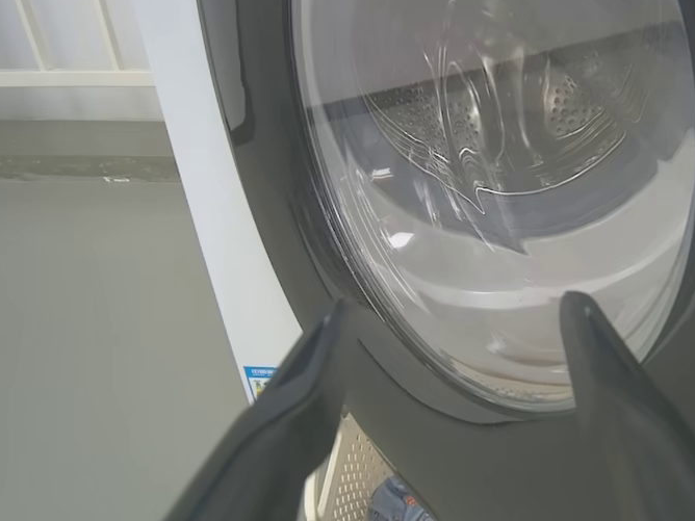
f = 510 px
front-most of the surface at (132, 232), the surface at (27, 316)	the surface at (27, 316)
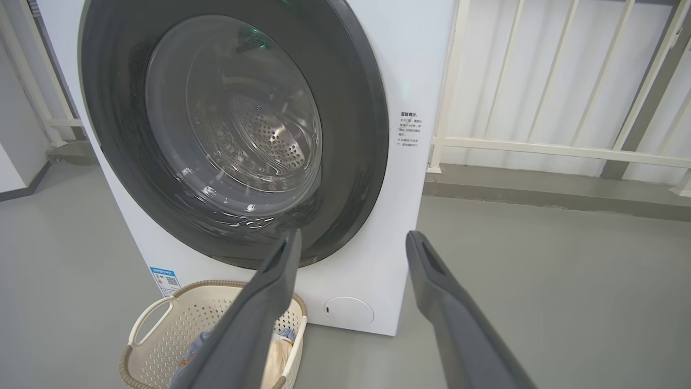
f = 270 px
front-most of the surface at (168, 159), the surface at (590, 96)	the surface at (168, 159)
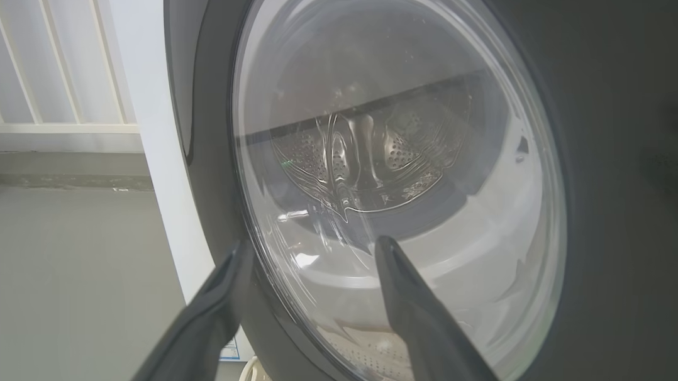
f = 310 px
front-most of the surface at (30, 218), the surface at (79, 259)	the surface at (79, 259)
